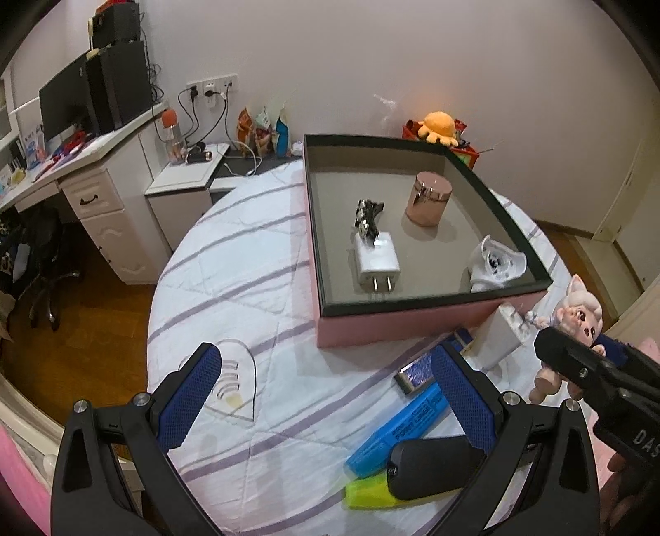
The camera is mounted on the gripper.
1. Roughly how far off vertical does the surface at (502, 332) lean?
About 19°
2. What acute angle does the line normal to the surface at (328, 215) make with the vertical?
About 1°
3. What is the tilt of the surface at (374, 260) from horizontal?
About 4°
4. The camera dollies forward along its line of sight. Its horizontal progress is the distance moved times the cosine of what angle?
About 50°
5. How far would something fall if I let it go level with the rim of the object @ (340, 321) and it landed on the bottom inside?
About 5.2 centimeters
